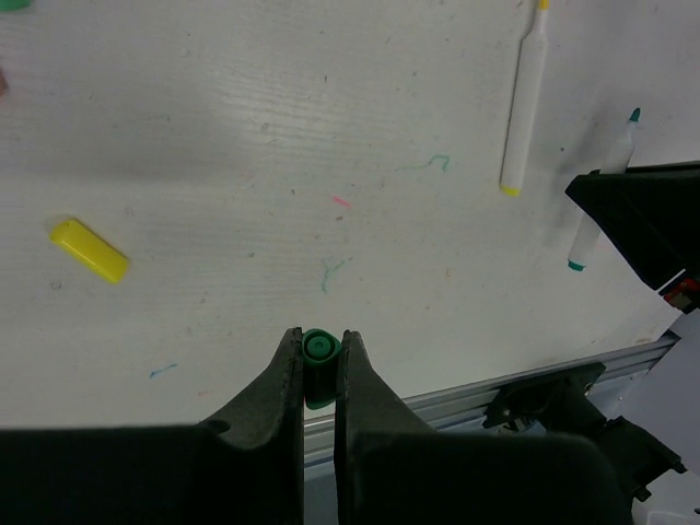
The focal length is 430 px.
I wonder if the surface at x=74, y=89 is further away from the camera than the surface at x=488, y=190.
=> nope
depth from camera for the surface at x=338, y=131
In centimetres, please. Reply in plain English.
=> The surface at x=338, y=131 has a depth from the camera of 19.9 cm.
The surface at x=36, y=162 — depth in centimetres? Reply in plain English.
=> By my estimate, the surface at x=36, y=162 is 15.3 cm from the camera.
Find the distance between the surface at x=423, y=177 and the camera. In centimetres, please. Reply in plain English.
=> Measured from the camera, the surface at x=423, y=177 is 24.0 cm away.
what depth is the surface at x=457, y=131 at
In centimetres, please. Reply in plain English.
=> The z-distance from the camera to the surface at x=457, y=131 is 23.0 cm.
